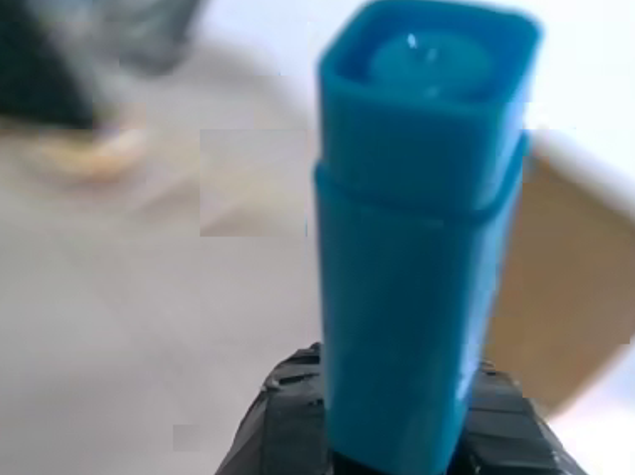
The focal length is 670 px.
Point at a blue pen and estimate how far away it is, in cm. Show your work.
Location: (417, 235)
Edge pixels: (317, 226), (502, 249)
Apparent size = sqrt((502 - 317)**2 + (249 - 226)**2) = 186 px
True size ~ 1.5 cm
Distance = focal length * true size / apparent size = 670 * 1.5 / 186 = 5.4 cm
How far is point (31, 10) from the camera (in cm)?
13.2
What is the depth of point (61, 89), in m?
0.134
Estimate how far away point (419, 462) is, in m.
0.062
